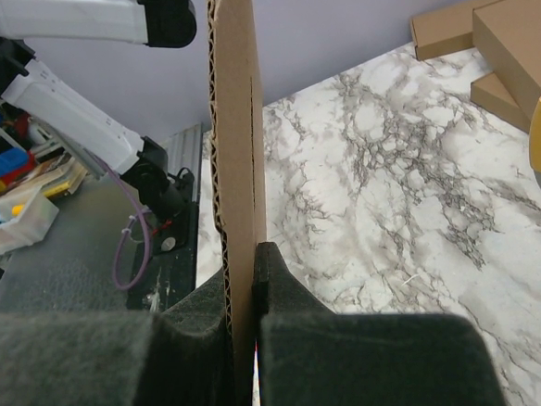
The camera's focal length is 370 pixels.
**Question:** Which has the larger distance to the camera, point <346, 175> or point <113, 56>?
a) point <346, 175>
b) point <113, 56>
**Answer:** b)

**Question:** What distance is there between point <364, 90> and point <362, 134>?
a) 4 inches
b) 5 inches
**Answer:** b)

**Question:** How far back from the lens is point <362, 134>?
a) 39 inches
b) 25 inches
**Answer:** b)

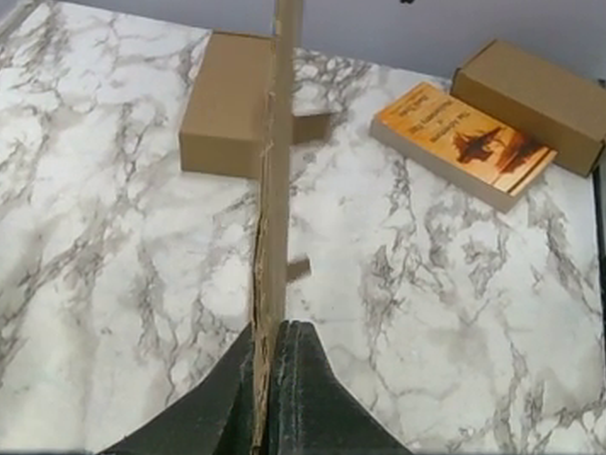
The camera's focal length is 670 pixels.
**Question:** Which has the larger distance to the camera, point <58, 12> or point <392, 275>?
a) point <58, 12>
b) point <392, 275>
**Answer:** a)

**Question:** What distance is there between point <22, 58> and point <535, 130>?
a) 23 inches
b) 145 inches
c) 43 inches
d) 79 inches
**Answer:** a)

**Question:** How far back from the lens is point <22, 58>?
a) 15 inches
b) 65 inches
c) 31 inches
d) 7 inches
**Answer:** c)

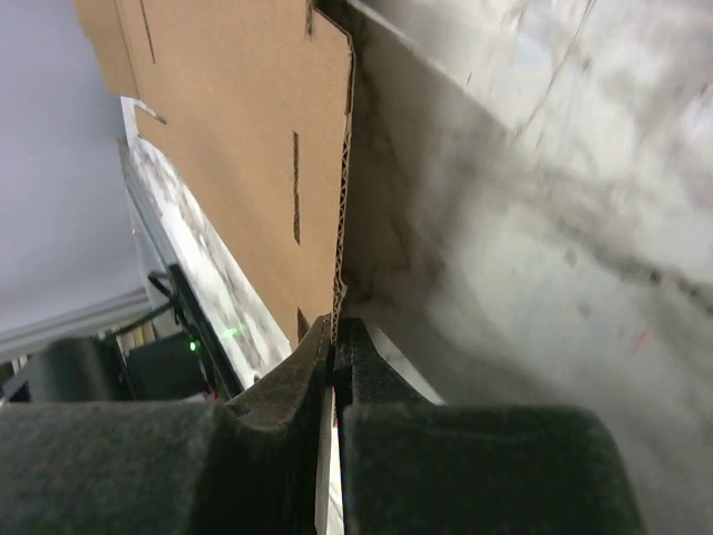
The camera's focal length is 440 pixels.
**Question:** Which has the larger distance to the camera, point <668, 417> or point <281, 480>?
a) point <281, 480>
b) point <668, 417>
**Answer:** b)

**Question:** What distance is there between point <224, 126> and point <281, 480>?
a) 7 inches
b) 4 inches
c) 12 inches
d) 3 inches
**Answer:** a)

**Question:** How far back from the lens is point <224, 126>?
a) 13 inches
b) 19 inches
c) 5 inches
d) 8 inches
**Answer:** d)

